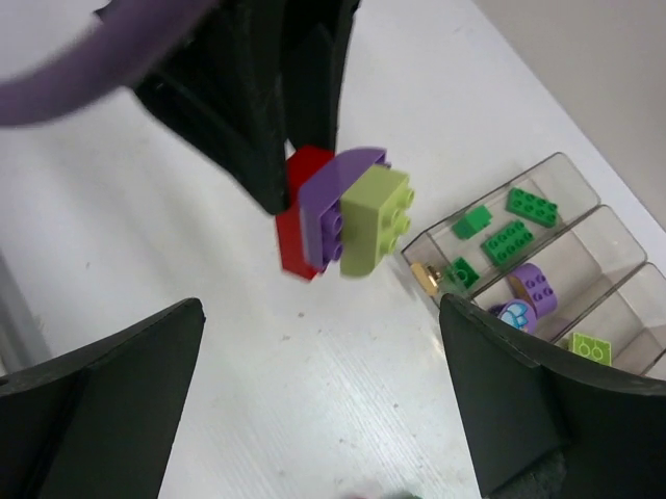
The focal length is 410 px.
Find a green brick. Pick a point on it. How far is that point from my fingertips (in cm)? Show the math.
Where the fingertips would meet: at (320, 305), depth ≈ 14.9 cm
Green brick: at (514, 238), depth ≈ 48.6 cm
Ahead = object depth - fingertip depth = 48.6 - 14.9 = 33.7 cm
Right of the fingertips ≈ 21.8 cm
Down from the fingertips ≈ -3.6 cm
Straight-line distance = sqrt(ahead^2 + right^2 + down^2) = sqrt(33.7^2 + 21.8^2 + (-3.6)^2) = 40.3 cm
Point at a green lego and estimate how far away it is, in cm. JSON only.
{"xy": [373, 205], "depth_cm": 17.2}
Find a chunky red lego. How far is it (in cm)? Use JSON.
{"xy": [306, 161], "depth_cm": 20.1}
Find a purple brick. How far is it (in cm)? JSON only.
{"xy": [319, 194], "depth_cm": 17.8}
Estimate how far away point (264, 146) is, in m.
0.166
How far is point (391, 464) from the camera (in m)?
0.386
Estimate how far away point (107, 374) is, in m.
0.087
